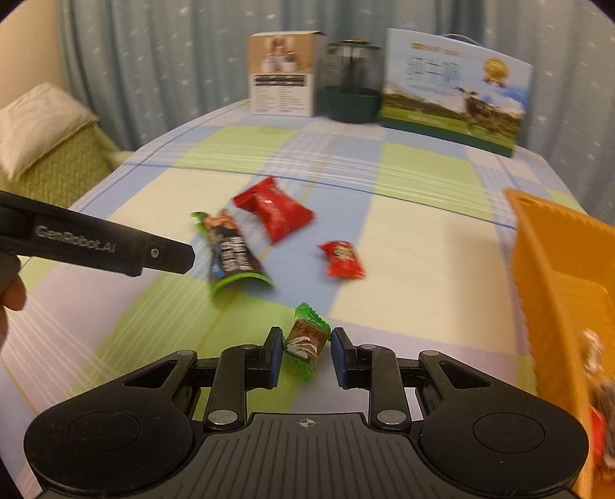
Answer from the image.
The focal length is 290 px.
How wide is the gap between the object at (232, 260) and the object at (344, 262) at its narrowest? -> 42 mm
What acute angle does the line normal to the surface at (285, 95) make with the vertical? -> 86°
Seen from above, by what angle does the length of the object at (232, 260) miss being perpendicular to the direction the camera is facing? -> 59°
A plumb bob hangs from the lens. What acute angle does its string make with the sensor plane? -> 42°
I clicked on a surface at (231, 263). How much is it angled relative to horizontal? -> 2°
